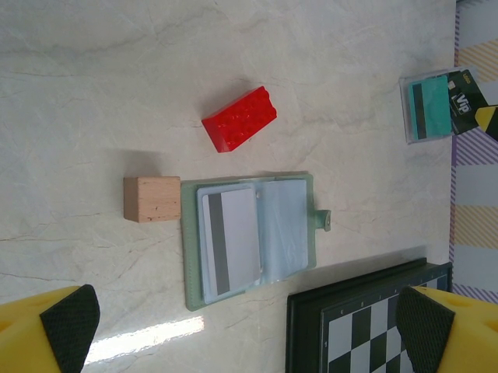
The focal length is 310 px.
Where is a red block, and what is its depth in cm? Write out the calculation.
Position in the image: (229, 127)
Opposite edges: (232, 104), (251, 136)
Size in the image = sqrt((251 - 232)^2 + (136 - 104)^2) = 37 px
Real size: about 3.1 cm
Distance = focal length * real size / size in the image = 310 * 3.1 / 37 = 26.0 cm
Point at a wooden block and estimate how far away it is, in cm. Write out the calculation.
Position in the image: (151, 197)
Opposite edges: (124, 200), (180, 199)
Size in the image = sqrt((180 - 124)^2 + (200 - 199)^2) = 56 px
Real size: about 3.9 cm
Distance = focal length * real size / size in the image = 310 * 3.9 / 56 = 21.6 cm
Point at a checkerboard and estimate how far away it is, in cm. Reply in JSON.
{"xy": [362, 342], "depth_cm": 33.9}
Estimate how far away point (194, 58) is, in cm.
24.9
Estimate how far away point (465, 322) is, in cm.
6.6
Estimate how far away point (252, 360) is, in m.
0.292
